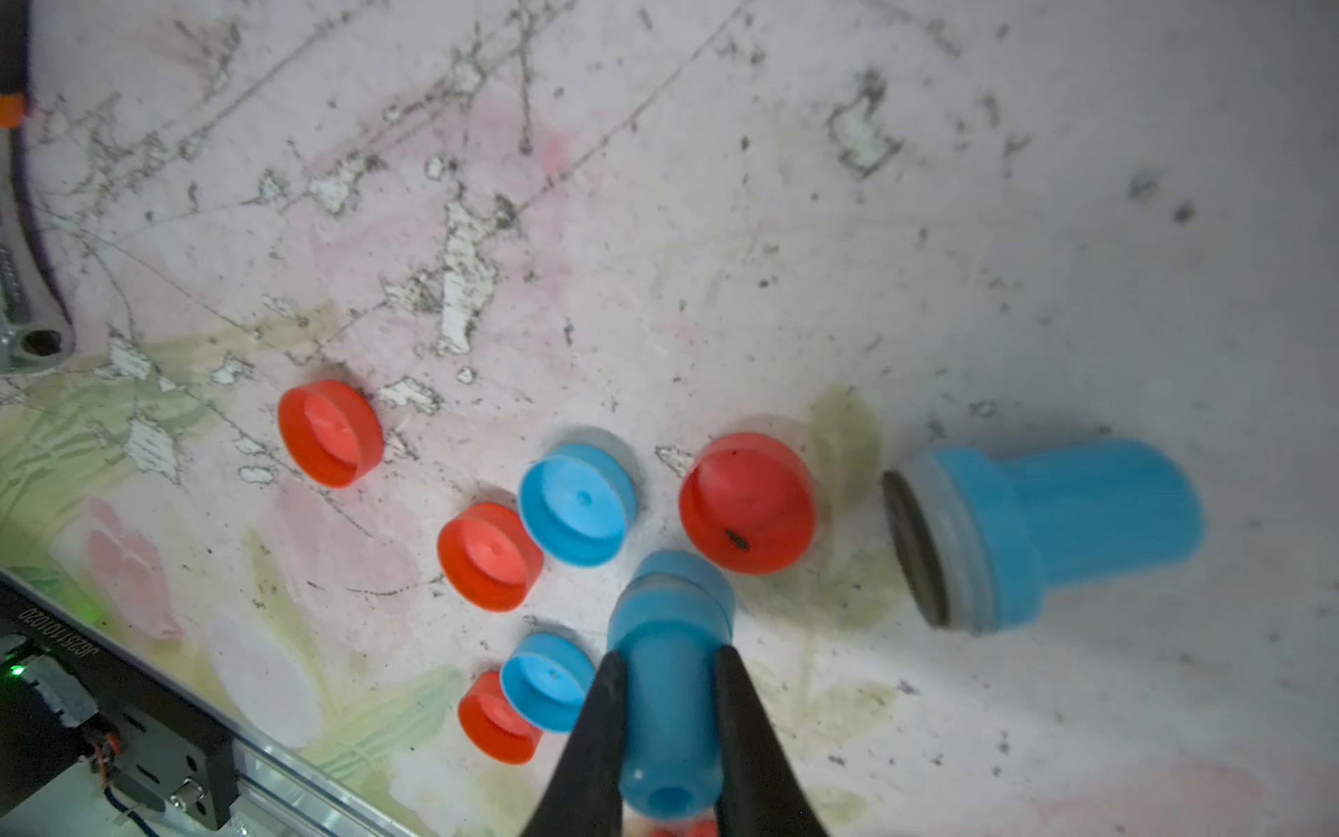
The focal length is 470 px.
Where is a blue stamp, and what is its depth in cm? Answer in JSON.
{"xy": [671, 616], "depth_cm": 9.4}
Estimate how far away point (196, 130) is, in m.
0.109
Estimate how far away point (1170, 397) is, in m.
0.072
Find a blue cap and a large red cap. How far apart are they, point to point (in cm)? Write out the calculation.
Blue cap: at (578, 504), depth ≈ 11.0 cm
Large red cap: at (746, 504), depth ≈ 9.6 cm
Offset across the image ≈ 3.7 cm
Depth offset = 11.0 − 9.6 = 1.4 cm
Total distance = √(offset across the image² + depth offset²) = √(3.7² + 1.4²) = 4.0 cm
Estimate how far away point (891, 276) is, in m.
0.077
